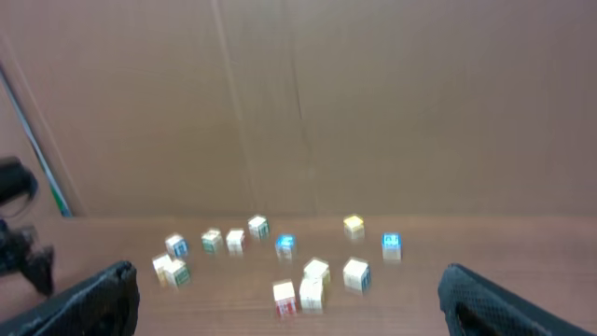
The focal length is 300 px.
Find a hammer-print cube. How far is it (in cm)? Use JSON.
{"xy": [177, 246], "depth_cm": 61.5}
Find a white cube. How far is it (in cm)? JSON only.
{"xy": [357, 273], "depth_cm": 45.4}
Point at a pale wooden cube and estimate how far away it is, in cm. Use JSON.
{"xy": [284, 298], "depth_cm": 42.9}
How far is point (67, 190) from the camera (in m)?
0.897
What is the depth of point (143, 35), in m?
0.626
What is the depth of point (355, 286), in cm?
46.2
